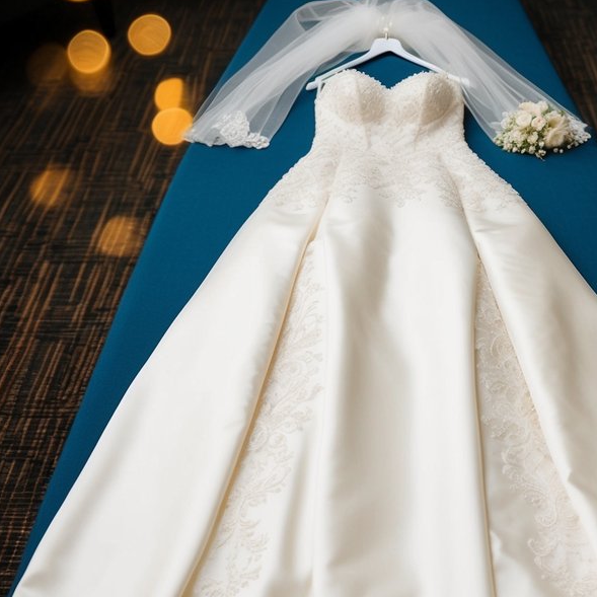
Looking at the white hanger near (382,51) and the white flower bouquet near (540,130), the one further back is the white hanger.
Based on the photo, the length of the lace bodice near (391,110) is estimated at 37.6 cm.
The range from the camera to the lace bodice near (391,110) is 302.1 cm.
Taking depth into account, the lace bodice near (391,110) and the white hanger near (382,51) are 59.6 cm apart.
